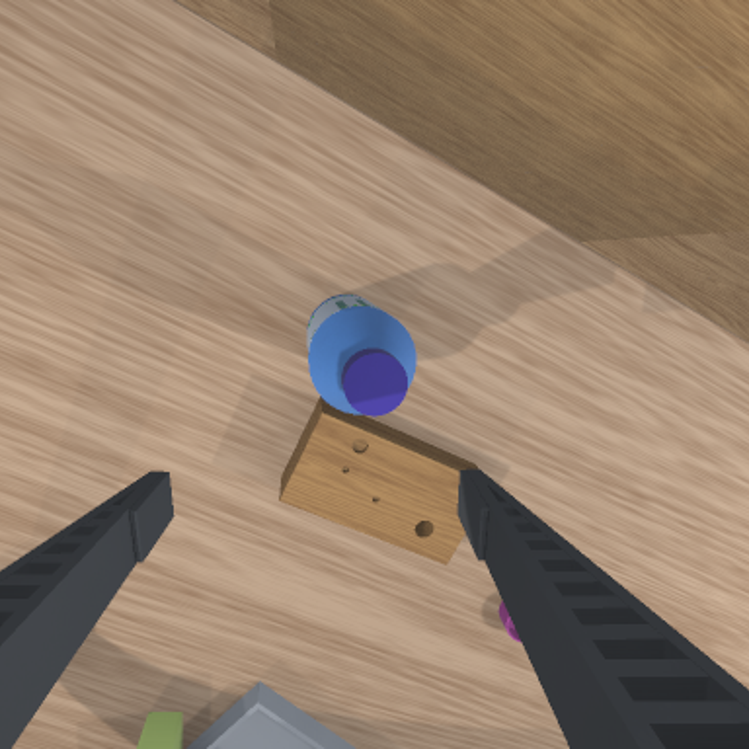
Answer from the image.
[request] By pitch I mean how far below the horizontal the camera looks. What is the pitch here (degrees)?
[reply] Approximately 73°.
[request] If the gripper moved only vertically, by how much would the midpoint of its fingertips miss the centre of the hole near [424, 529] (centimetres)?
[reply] Approximately 16.2 cm.
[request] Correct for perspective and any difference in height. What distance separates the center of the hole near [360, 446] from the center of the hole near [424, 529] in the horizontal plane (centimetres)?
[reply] Approximately 8.8 cm.
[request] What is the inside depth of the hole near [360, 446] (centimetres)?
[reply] Approximately 0.6 cm.
